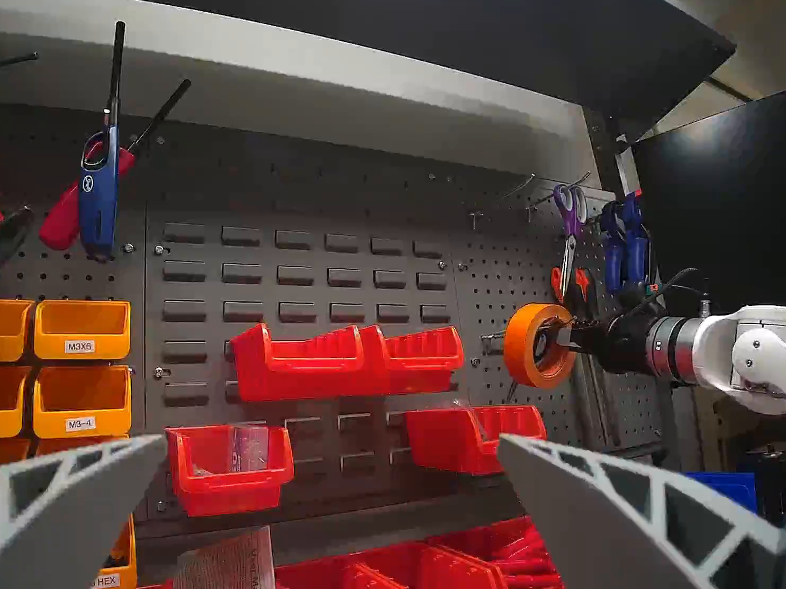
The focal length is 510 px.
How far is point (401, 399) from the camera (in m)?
0.716
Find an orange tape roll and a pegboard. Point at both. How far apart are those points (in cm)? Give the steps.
Orange tape roll: pixel (535, 362), depth ≈ 72.7 cm
Pegboard: pixel (243, 227), depth ≈ 68.1 cm
Difference in the image plane ≈ 45.0 cm
Depth difference = 72.7 - 68.1 = 4.6 cm
Straight-line distance = √(difference in the image plane² + depth difference²) = √(45.0² + 4.6²) = 45.2 cm
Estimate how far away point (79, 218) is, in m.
0.505
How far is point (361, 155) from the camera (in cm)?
78.3
